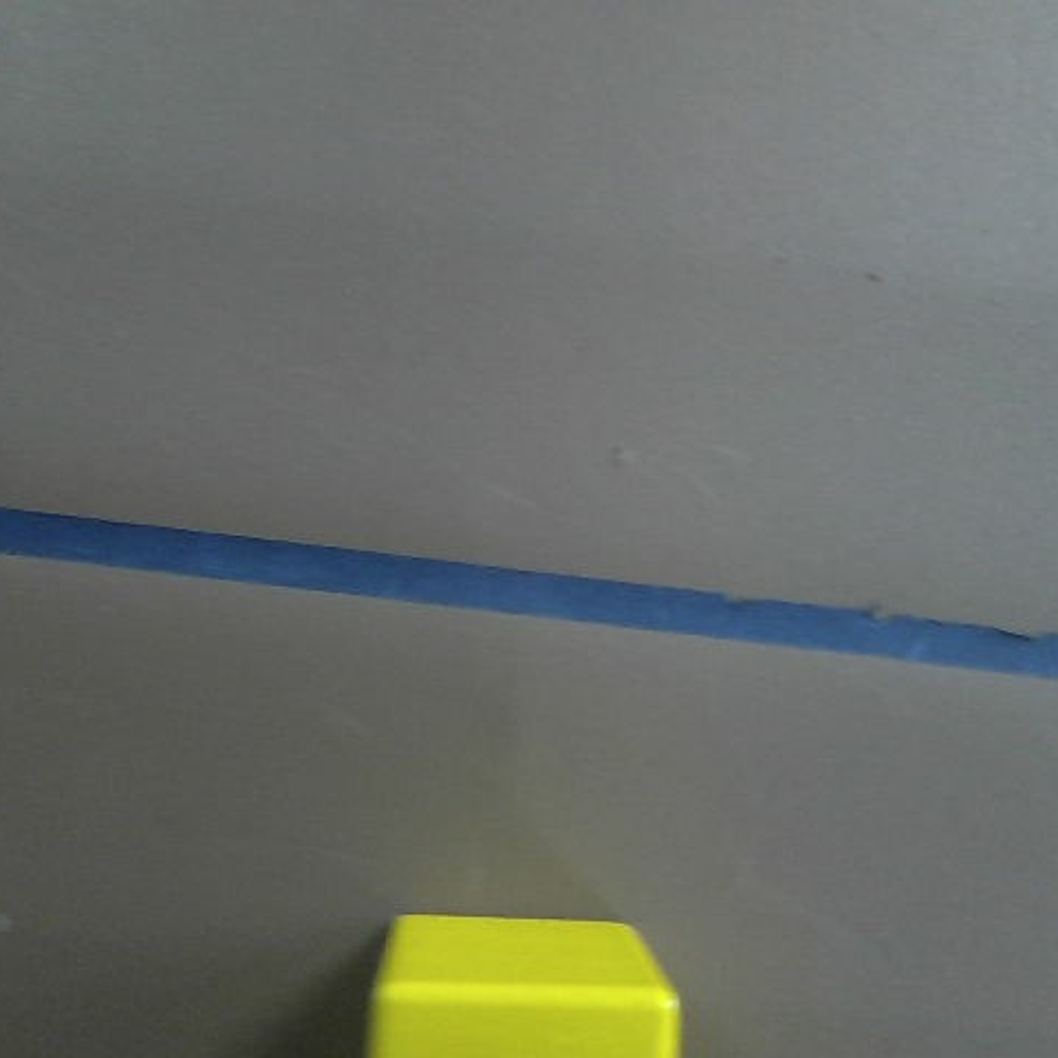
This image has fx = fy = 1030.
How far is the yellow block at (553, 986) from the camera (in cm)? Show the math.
Actual size ≈ 5.0 cm
Endpoints: (375, 986), (671, 986)
Size in the image = 671 − 375 = 296 px
Distance from the camera = focal length × actual size / size in the image = 1030 × 5.0 / 296 = 17.4 cm
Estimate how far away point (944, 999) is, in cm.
21.8
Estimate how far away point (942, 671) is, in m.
0.226
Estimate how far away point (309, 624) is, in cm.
22.2
